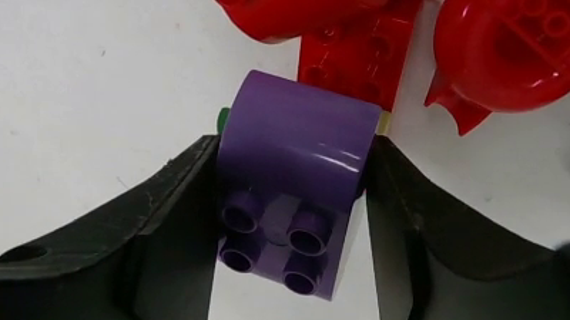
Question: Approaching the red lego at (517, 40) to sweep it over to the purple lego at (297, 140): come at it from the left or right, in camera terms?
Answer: Right

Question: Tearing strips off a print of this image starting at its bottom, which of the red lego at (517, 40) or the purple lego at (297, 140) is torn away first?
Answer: The purple lego

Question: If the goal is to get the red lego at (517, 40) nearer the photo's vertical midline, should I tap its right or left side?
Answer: Right

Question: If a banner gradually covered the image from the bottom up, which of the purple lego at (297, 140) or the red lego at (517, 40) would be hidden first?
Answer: The purple lego

